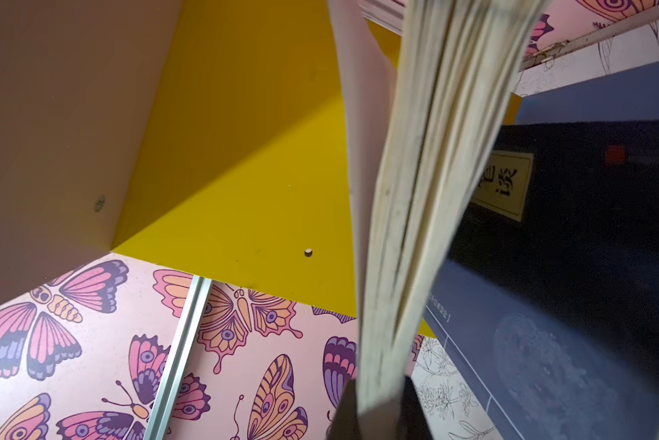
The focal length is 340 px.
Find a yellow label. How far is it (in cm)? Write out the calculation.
Location: (503, 184)
Edge pixels: (495, 211), (519, 152)
Span in pixels = √((519 - 495)² + (211 - 152)²) = 64 px
Real span ≈ 3.1 cm
Distance = focal length × real span / span in pixels = 340 × 3.1 / 64 = 16.5 cm
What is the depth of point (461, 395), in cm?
45.9
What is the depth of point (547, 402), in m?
0.13
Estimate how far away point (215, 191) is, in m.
0.23
